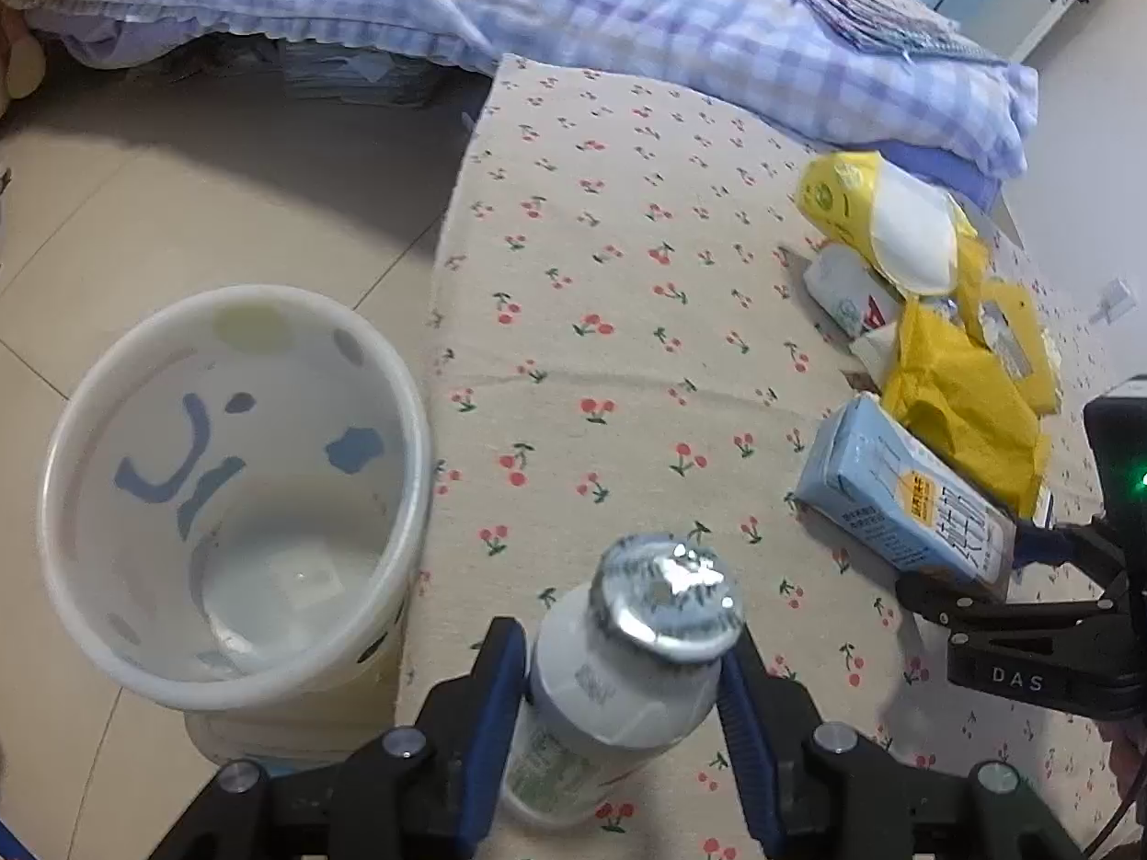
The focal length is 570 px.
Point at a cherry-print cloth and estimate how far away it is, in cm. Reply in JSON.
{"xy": [639, 301], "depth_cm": 26.2}
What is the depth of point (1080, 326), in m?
0.501
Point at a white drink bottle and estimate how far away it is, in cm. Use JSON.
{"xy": [612, 704], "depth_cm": 9.7}
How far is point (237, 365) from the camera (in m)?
0.243
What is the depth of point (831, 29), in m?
0.337
